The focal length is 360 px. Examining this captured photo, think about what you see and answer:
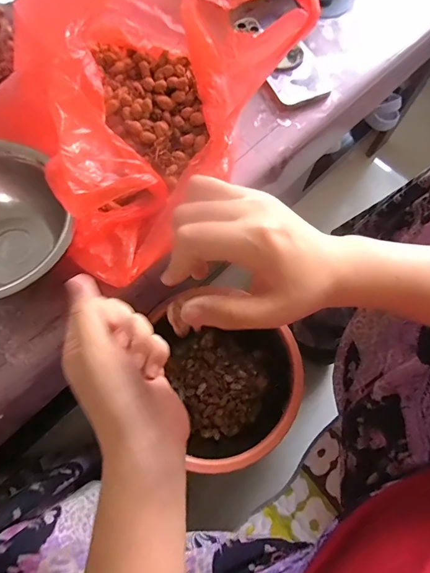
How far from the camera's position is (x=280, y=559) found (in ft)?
1.22

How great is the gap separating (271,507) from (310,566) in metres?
0.20

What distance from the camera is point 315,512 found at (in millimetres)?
470

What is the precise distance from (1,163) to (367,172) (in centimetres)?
95.5

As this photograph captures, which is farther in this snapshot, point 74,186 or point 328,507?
point 328,507

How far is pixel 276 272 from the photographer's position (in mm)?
210

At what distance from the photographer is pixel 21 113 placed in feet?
1.11

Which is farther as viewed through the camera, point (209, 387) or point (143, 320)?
point (209, 387)

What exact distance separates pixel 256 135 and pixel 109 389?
363mm

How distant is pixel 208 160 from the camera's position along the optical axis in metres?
0.38

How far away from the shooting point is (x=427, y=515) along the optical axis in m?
0.30

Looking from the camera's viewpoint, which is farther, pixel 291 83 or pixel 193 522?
pixel 193 522

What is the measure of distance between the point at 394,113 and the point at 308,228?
2.408ft

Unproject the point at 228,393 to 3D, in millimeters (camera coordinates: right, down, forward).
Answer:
(25, 195, 669)

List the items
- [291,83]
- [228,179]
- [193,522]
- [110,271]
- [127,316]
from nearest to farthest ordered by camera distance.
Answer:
[127,316]
[110,271]
[228,179]
[291,83]
[193,522]

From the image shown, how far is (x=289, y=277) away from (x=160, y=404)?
0.12 m

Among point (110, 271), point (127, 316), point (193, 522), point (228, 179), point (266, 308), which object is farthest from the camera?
point (193, 522)

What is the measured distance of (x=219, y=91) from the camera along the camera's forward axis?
0.42 m

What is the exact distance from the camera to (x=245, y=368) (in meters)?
0.69

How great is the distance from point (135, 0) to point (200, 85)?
0.407ft

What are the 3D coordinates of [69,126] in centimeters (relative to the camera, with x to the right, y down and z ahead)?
(-11.7, -13.0, 29.3)

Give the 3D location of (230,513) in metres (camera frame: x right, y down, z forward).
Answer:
(0.031, 0.425, 0.696)

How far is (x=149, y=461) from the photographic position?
0.22 m
